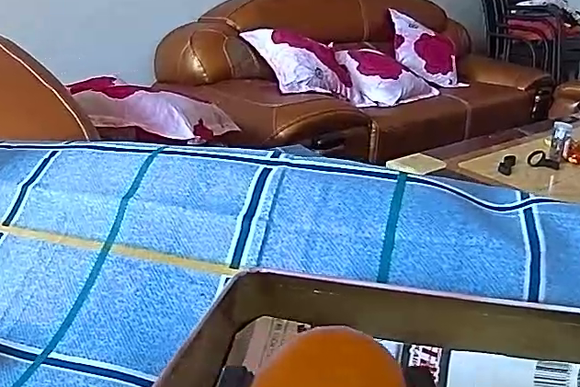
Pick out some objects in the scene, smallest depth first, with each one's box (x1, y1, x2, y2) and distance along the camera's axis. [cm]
- floral throw pillow: [66, 76, 239, 142], 134.3 cm
- floral throw pillow: [241, 28, 355, 101], 217.6 cm
- floral throw pillow: [335, 49, 437, 108], 240.9 cm
- floral throw pillow: [389, 9, 465, 87], 289.0 cm

